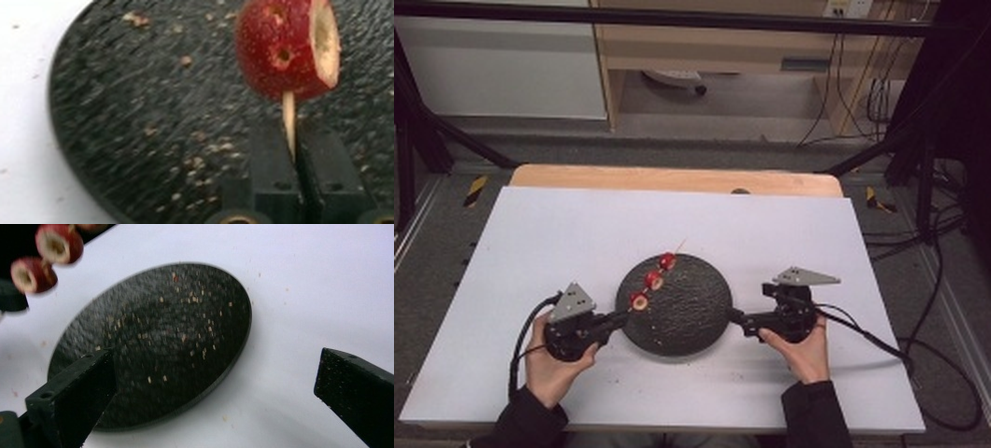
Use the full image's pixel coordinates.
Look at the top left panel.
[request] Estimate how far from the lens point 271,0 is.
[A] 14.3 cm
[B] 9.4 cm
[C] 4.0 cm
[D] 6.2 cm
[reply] B
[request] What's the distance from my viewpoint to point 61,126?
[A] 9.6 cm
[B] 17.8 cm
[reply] B
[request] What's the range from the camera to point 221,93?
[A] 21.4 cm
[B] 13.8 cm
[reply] A
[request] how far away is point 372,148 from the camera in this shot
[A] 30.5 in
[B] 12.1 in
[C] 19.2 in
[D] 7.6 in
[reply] D
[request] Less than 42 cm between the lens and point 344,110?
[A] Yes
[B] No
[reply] A
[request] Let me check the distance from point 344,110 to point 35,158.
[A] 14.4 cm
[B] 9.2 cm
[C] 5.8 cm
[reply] A
